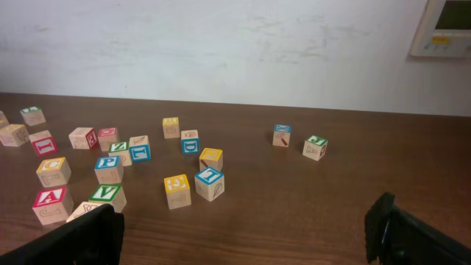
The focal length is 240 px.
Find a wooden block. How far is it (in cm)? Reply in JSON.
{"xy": [210, 177], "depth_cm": 33.3}
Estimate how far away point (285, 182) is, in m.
0.374
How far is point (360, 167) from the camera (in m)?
0.409
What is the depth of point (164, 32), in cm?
56.5
